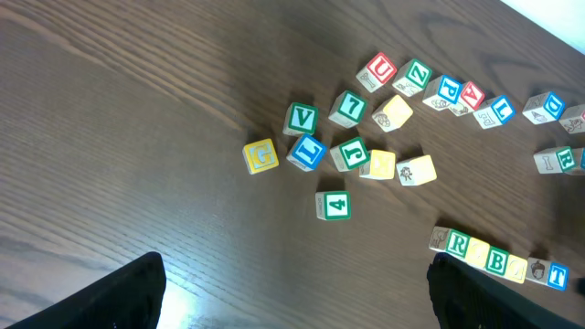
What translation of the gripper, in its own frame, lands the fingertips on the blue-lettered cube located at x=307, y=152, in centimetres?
1.4 centimetres to the right; 5.7 centimetres down; 22.4 centimetres forward.
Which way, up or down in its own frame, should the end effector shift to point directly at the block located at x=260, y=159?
Down.
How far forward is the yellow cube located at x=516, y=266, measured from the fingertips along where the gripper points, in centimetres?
About 20.6 centimetres.
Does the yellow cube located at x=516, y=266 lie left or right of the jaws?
Right.
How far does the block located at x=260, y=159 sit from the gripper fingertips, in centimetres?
About 22.0 centimetres.
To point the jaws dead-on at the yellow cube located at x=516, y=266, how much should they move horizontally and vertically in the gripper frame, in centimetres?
28.0 centimetres to the right; 20.5 centimetres down.
